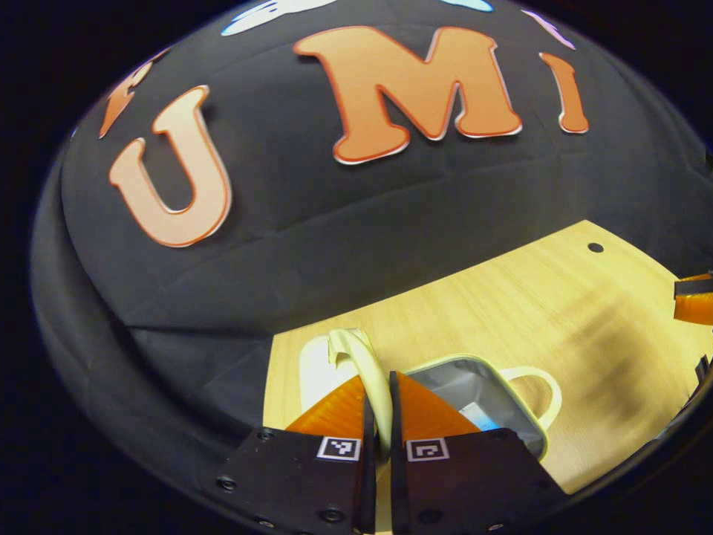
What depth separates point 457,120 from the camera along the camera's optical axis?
1.017ft

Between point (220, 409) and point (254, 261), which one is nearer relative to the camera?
point (254, 261)

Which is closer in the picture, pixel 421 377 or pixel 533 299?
pixel 421 377

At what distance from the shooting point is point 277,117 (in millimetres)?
274

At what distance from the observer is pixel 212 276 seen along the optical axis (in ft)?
1.542

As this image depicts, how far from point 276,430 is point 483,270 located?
70.0 cm

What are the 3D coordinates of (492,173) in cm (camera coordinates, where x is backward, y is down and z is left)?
(-38.8, -22.0, -26.7)

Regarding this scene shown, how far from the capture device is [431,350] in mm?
517

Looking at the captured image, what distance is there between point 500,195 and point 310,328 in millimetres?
620

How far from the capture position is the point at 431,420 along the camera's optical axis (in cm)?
7.9

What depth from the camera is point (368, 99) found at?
0.276 metres

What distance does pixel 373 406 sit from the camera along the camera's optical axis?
9.4 cm

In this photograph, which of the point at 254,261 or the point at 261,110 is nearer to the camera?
the point at 261,110

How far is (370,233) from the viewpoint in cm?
44.9

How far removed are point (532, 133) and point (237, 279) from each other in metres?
0.742

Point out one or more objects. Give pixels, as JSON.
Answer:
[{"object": "blue-and-white tube", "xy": [477, 417]}]

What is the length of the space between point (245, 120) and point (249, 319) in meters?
0.529

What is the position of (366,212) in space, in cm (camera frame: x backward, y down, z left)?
(-41.6, -11.3, -1.7)
